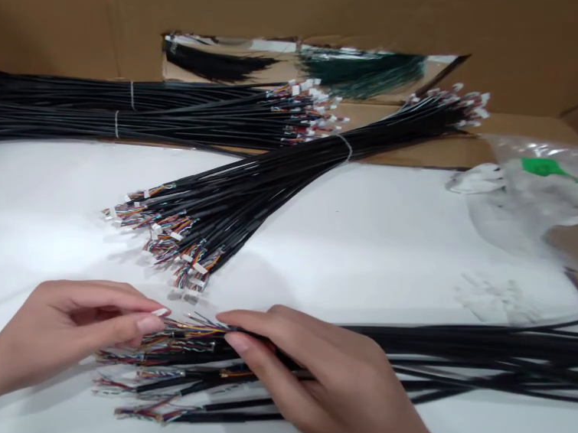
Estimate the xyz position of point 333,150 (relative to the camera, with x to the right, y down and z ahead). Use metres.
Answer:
(0.042, -0.098, 0.343)

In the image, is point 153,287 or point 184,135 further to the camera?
point 184,135

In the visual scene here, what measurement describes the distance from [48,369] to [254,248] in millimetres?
216

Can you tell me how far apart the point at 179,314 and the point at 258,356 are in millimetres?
91

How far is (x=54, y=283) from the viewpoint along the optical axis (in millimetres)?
97

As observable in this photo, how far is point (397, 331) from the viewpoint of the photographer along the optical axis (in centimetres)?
27.5

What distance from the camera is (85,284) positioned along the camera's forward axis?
10.9cm

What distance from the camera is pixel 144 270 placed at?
200 millimetres

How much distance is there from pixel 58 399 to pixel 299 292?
23.5cm

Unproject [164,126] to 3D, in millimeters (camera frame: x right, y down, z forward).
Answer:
(-149, -158, 294)

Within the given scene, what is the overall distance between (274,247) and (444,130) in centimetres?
35.6

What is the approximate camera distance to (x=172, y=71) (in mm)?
412

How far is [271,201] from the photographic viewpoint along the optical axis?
0.286 m

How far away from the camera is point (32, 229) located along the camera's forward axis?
16.5 centimetres

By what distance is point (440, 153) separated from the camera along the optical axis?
19.12 inches

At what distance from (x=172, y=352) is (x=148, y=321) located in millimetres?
76

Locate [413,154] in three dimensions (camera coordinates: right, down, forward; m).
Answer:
(0.150, -0.109, 0.463)

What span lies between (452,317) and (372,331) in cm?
8.6

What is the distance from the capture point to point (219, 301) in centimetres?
21.7
